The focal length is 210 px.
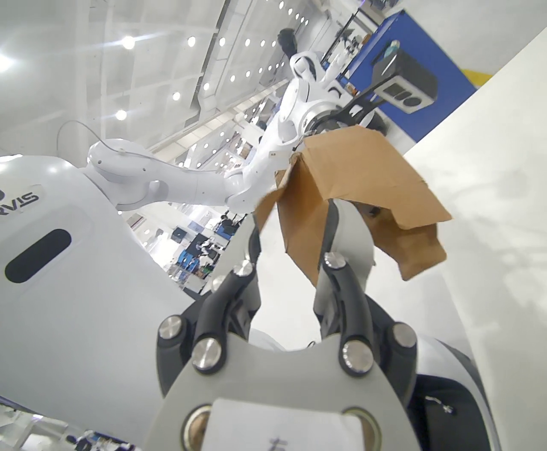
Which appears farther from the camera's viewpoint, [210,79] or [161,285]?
[210,79]

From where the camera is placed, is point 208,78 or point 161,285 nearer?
point 161,285

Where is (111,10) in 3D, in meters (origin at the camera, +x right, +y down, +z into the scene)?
(-2.765, -3.329, 2.931)

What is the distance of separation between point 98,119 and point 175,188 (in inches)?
209.80

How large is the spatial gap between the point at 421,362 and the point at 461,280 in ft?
1.240

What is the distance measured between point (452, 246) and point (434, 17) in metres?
4.544

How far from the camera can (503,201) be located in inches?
11.16

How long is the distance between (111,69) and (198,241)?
412.2 cm

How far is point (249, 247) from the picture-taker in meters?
0.102

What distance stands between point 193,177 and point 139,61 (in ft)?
17.383

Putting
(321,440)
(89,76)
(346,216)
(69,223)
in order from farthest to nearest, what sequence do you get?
(89,76), (69,223), (346,216), (321,440)

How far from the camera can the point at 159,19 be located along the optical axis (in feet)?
11.933

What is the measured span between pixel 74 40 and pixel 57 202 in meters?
4.767

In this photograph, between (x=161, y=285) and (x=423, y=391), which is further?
(x=423, y=391)

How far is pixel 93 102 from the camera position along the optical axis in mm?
3662

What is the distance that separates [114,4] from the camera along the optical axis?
2898 millimetres

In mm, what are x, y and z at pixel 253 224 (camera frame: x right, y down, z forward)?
(-14, 4, 114)

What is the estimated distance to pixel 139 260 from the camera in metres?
0.297

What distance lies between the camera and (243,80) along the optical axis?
636.9cm

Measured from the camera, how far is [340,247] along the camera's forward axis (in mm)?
94

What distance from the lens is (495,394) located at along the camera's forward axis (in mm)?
184

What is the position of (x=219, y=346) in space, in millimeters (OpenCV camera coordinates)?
(-17, 37, 58)

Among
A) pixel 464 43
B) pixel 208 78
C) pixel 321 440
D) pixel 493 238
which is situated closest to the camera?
pixel 321 440
